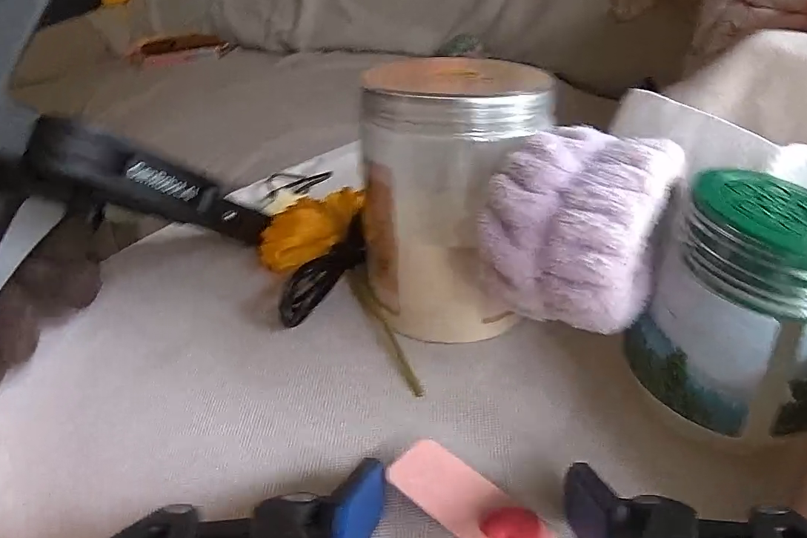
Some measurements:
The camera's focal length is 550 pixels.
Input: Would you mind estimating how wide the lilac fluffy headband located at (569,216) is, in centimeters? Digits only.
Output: 5.1
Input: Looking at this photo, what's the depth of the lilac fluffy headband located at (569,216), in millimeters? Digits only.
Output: 157
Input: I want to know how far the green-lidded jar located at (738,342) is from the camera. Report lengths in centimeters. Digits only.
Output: 15.4
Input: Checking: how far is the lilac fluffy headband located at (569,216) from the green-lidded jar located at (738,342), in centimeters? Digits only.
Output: 6.4
